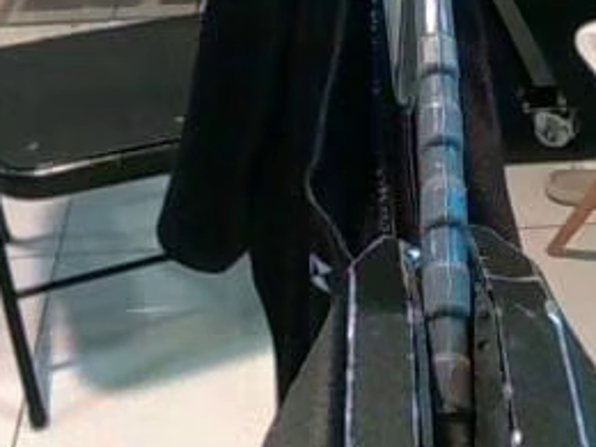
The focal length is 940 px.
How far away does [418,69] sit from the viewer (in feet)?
0.367

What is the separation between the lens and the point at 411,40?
0.394 feet

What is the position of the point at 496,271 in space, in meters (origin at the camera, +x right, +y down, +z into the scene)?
(0.020, 0.005, 0.090)

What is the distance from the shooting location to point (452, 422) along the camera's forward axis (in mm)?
79

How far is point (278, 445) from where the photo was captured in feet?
0.254

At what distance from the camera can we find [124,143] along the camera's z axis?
108.6 centimetres

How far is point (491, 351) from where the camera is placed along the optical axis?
0.080 meters

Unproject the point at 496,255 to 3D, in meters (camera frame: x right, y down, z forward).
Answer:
(0.020, 0.003, 0.094)

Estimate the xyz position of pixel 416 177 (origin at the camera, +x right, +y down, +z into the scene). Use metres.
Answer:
(0.014, -0.006, 0.111)

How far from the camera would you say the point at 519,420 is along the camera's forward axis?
0.071 meters

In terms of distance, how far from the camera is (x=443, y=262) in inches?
3.44

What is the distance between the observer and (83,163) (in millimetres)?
1057
